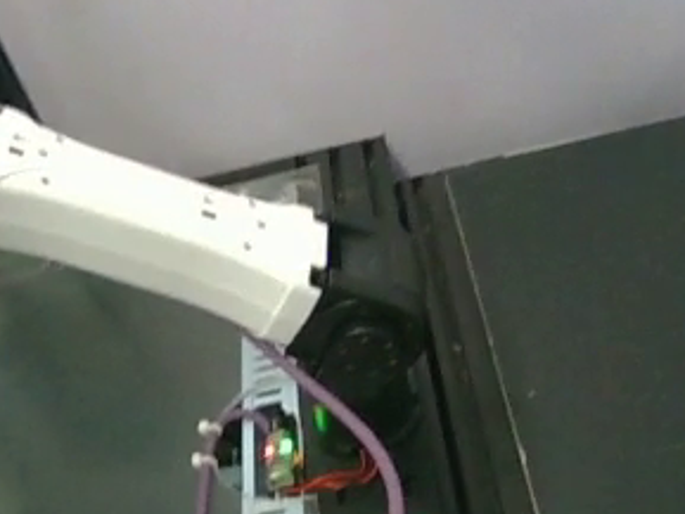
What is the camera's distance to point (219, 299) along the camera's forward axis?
0.491 meters

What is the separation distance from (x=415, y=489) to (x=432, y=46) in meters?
0.385

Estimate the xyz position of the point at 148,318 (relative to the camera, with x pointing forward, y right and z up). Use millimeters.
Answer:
(729, -155, -49)

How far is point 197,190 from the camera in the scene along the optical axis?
0.489m

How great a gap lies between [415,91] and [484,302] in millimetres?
223

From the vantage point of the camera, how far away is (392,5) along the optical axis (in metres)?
0.758

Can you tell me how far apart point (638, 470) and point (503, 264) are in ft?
0.625

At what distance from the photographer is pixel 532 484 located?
55.6 cm

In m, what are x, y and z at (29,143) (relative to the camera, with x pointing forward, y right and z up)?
(0.463, -0.160, 0.059)

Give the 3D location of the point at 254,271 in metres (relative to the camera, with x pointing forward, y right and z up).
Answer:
(0.479, -0.046, -0.007)

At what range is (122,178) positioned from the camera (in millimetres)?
471

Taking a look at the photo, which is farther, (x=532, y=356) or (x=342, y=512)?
(x=532, y=356)

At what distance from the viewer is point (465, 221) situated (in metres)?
0.738

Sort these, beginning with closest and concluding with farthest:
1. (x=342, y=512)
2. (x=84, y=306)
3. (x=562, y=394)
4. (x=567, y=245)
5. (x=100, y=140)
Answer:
(x=342, y=512)
(x=562, y=394)
(x=567, y=245)
(x=84, y=306)
(x=100, y=140)

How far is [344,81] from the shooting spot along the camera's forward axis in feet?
2.620

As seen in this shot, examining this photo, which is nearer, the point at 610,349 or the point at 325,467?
the point at 325,467

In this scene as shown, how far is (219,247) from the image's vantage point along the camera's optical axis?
18.61 inches

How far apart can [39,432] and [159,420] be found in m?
0.098

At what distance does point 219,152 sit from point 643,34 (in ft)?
1.167

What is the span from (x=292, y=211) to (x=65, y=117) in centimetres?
37.0

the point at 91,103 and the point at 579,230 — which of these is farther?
the point at 91,103

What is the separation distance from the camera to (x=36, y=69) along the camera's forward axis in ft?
2.499

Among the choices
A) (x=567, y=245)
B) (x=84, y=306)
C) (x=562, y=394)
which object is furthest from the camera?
(x=84, y=306)
